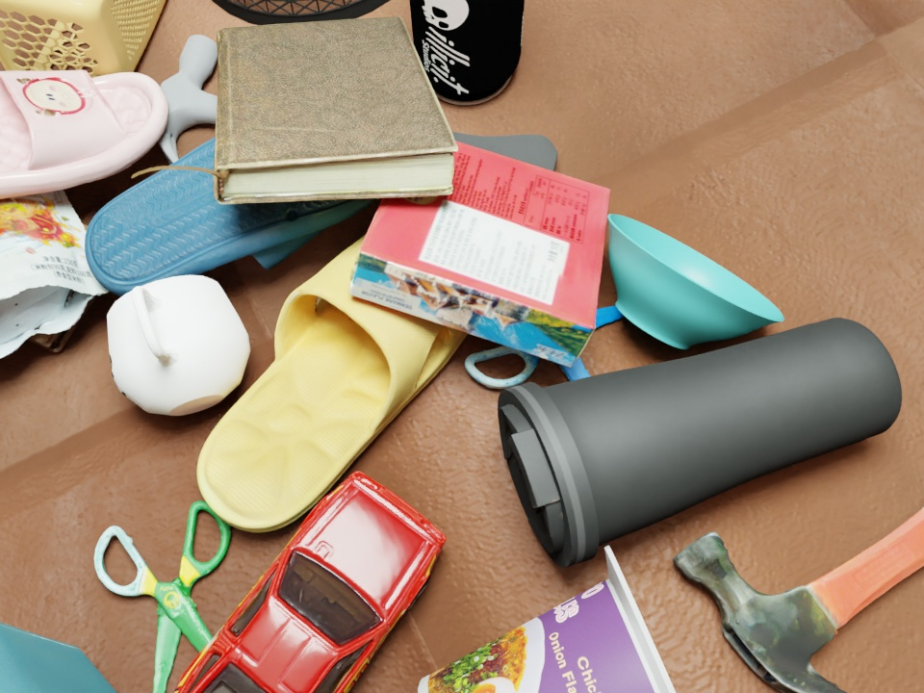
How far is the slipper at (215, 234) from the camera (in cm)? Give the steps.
Edges: (85, 252), (368, 201)
Physical size parallel to the image plane ≈ 19.9 cm
Apparent size = √((368 − 85)² + (252 − 201)²) = 288 px
Focal length ≈ 880 px
Depth = focal length × physical size / apparent size = 880 × 19.9 / 288 = 60.8 cm
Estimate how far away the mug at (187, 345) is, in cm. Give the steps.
Edges: (107, 343), (250, 343)
Physical size parallel to the image plane ≈ 9.0 cm
Apparent size = 250 − 107 = 143 px
Depth = focal length × physical size / apparent size = 880 × 9.0 / 143 = 55.4 cm
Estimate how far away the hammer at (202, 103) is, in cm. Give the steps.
Edges: (161, 143), (556, 148)
Physical size parallel to the image plane ≈ 29.6 cm
Apparent size = √((556 − 161)² + (148 − 143)²) = 395 px
Depth = focal length × physical size / apparent size = 880 × 29.6 / 395 = 65.9 cm
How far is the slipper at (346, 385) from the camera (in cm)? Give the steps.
Edges: (408, 315), (218, 516)
Physical size parallel to the image plane ≈ 17.8 cm
Apparent size = √((408 − 218)² + (516 − 315)²) = 277 px
Depth = focal length × physical size / apparent size = 880 × 17.8 / 277 = 56.5 cm
